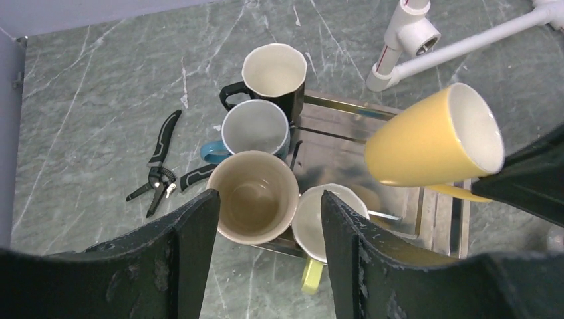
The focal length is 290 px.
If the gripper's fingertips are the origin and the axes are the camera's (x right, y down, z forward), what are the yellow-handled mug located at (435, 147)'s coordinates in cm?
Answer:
(12.7, -2.8, 7.4)
